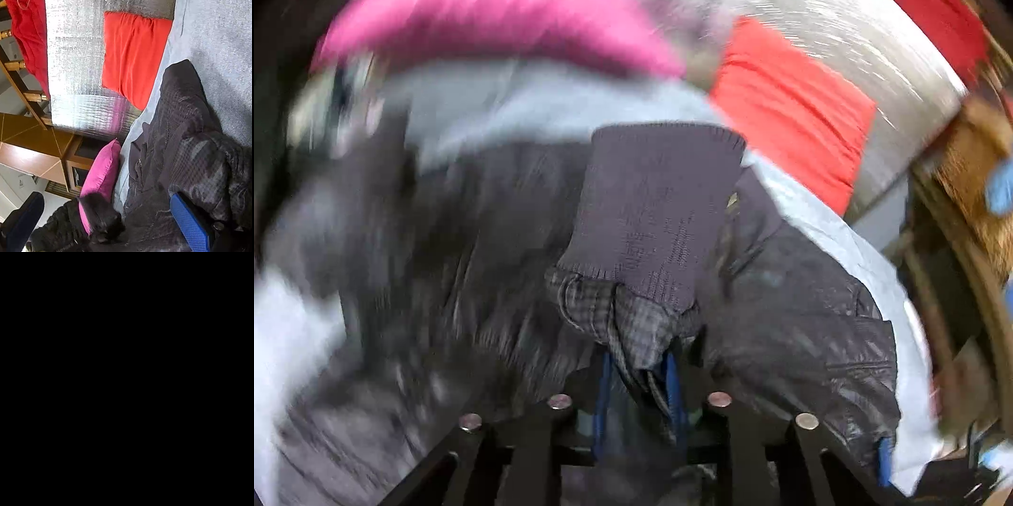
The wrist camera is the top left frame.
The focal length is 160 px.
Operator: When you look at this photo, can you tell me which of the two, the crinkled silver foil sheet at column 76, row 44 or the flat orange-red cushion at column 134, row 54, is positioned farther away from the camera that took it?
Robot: crinkled silver foil sheet
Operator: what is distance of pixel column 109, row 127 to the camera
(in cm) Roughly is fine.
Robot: 104
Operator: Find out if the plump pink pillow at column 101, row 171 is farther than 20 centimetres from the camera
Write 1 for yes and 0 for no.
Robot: 1
